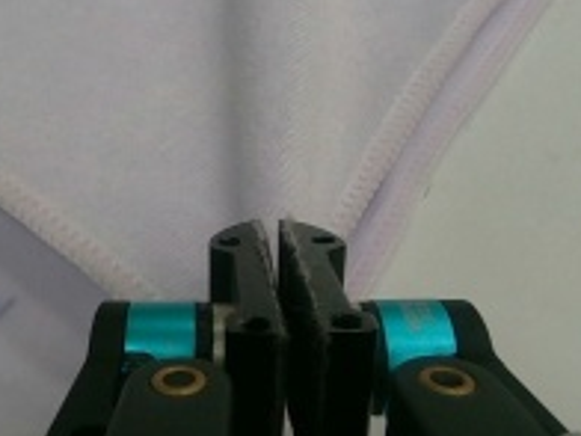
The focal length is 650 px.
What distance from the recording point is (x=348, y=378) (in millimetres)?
78

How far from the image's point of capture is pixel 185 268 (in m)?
0.125

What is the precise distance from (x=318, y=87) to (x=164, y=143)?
39 millimetres

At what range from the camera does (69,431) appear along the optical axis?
0.067 m

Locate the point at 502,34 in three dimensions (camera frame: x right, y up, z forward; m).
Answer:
(0.055, 0.049, 0.184)

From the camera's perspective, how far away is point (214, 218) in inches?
5.38

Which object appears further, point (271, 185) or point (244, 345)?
point (271, 185)

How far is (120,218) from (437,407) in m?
0.088

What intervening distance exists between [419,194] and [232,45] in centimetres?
6.0

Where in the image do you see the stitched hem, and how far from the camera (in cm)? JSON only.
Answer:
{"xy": [383, 179], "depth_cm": 14.3}

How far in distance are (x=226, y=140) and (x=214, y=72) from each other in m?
0.024

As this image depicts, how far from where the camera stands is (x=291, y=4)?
16.7cm

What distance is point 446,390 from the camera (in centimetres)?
7.0

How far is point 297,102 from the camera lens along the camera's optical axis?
0.149 metres

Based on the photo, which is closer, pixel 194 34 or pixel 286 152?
pixel 286 152

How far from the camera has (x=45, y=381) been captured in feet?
0.361

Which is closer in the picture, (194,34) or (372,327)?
(372,327)

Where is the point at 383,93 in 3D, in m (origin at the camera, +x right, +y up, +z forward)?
(0.022, 0.030, 0.161)
